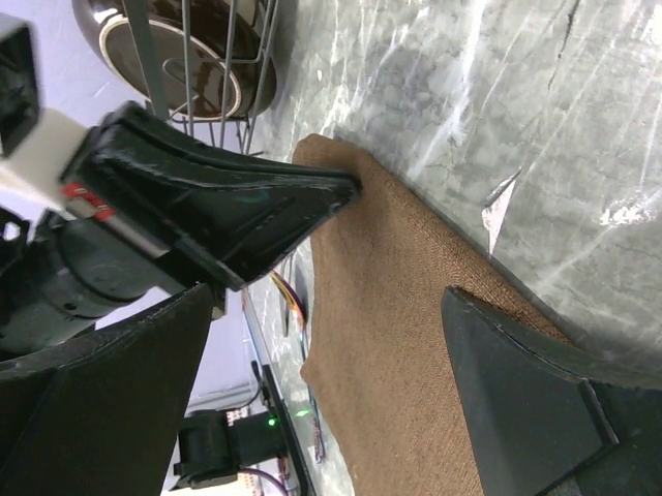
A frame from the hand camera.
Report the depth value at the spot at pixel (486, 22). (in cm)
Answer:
12.7 centimeters.
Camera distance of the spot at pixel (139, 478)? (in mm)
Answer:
98 millimeters.
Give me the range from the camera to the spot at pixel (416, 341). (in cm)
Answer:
19.2 centimeters.
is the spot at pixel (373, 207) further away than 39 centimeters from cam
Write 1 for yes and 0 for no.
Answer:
0
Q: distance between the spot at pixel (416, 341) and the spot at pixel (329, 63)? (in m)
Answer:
0.172 meters.
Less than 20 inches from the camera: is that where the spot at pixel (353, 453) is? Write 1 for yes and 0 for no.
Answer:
1
